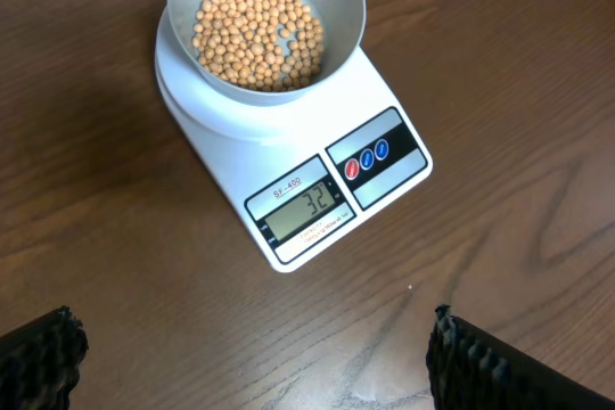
What's the approach distance from the fingertips to the display at pixel [313, 203]?

6.9 in

How far ahead, along the approach direction, is the white scale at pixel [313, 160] from the gripper fingers?

7.5 in

Which direction and how far sideways to align the fingertips with the white scale?

right by 1.6 in

